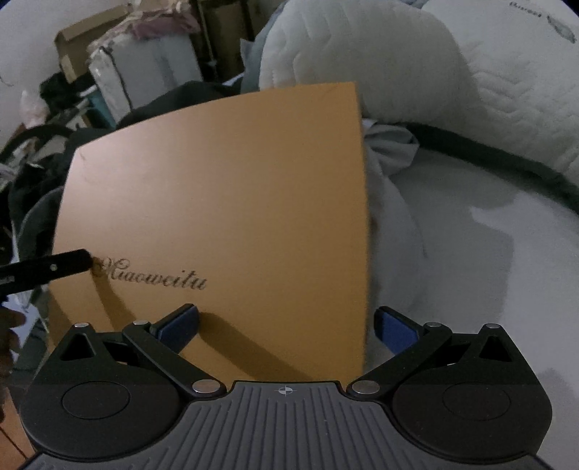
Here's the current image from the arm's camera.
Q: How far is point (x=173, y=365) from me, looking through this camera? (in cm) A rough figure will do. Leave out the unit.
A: 6
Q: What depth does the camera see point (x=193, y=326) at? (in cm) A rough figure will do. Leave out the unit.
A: 12
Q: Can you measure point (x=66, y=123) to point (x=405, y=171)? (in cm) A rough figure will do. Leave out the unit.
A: 146
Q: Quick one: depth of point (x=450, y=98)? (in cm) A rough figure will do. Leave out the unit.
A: 24
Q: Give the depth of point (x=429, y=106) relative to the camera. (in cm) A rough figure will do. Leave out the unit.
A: 25
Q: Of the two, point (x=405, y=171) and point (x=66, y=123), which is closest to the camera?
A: point (x=405, y=171)
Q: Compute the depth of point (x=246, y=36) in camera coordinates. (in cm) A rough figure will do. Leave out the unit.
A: 94
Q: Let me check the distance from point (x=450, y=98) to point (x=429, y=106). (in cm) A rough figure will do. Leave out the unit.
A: 3
